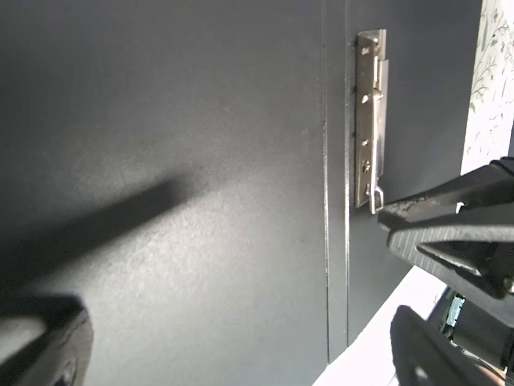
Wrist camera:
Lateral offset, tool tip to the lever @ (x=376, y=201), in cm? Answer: 9.2 to the right
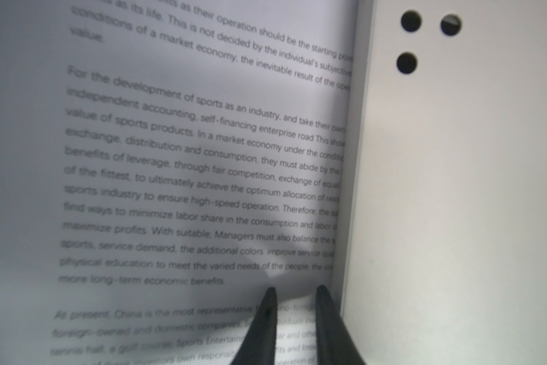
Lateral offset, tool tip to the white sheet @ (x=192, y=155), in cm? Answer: 4.1 to the left
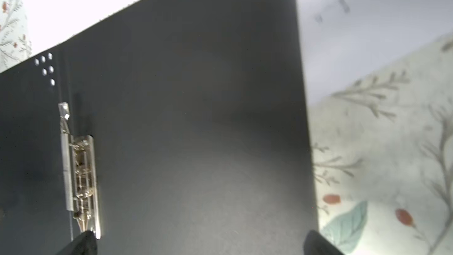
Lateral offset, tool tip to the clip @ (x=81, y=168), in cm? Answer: 12.3 to the left
